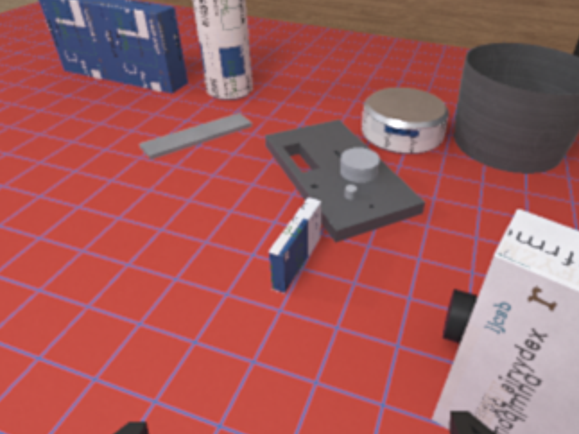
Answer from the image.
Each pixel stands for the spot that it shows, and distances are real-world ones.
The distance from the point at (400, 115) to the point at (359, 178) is 0.09 meters.
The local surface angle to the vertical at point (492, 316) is 0 degrees.
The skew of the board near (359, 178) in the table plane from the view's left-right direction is 67 degrees.
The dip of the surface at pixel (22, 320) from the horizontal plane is 0 degrees.
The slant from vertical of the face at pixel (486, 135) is 5 degrees.
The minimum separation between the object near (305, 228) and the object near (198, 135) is 0.17 meters.
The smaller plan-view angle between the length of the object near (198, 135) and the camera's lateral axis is 35 degrees.
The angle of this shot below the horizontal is 41 degrees.
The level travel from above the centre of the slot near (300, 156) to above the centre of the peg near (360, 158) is 0.06 meters.
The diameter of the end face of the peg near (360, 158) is 0.03 meters.
